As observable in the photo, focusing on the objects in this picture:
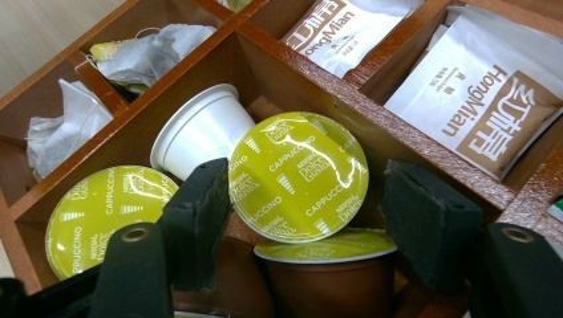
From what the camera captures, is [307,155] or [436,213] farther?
[307,155]

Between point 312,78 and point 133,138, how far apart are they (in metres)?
0.081

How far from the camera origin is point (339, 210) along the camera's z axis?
10.2 cm

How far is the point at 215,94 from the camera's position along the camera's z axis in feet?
0.394

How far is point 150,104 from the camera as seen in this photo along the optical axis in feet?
0.399

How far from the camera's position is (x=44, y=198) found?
114mm

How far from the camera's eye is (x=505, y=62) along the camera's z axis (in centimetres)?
10.8

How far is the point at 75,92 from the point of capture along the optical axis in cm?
13.5

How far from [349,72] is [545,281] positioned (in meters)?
0.083

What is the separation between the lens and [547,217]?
76mm

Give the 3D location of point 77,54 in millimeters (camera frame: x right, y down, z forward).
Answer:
(-101, -52, 142)

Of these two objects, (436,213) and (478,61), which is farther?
(478,61)

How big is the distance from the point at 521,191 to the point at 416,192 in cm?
3.4

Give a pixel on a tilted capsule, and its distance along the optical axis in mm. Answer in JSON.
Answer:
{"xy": [298, 176], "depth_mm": 107}

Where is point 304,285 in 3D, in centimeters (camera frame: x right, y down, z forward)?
(0.7, 3.8, 8.5)

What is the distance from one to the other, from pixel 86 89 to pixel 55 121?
3.5cm

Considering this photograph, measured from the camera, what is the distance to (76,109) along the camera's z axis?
14.1 cm

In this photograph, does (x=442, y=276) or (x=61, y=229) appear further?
(x=61, y=229)
